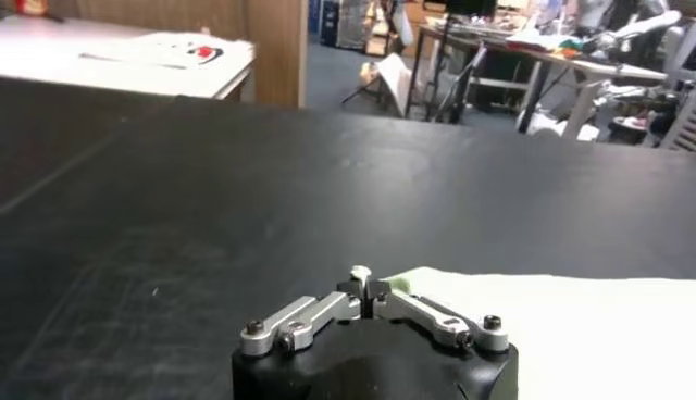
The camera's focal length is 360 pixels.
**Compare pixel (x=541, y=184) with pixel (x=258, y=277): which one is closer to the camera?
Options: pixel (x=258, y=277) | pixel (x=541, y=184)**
pixel (x=258, y=277)

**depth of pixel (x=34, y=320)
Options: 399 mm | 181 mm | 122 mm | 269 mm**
181 mm

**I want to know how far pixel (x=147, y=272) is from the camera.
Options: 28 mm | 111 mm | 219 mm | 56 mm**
219 mm

